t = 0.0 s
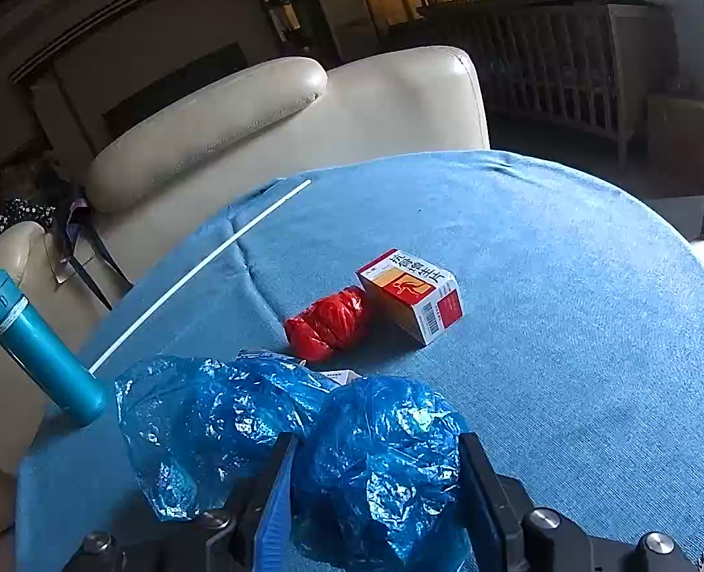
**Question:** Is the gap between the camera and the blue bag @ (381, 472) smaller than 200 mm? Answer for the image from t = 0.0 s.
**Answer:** yes

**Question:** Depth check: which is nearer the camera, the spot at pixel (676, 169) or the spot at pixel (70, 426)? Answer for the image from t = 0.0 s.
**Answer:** spot at pixel (70, 426)

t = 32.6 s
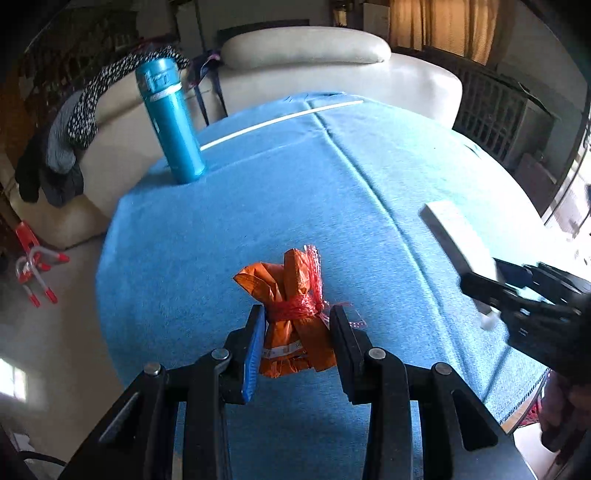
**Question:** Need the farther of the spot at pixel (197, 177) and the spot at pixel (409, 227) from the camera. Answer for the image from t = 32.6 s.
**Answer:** spot at pixel (197, 177)

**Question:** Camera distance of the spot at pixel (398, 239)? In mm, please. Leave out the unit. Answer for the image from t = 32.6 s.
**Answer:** 252

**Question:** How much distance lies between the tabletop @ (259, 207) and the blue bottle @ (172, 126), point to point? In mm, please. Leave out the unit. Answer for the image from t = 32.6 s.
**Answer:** 193

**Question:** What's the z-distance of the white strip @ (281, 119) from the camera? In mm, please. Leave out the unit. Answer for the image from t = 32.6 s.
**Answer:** 479

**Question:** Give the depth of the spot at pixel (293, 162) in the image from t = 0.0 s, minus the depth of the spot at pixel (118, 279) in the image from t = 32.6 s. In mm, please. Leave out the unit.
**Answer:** 552

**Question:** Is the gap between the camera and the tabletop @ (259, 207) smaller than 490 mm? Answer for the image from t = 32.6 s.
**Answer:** yes

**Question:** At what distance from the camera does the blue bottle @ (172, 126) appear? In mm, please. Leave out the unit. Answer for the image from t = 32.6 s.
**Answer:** 268

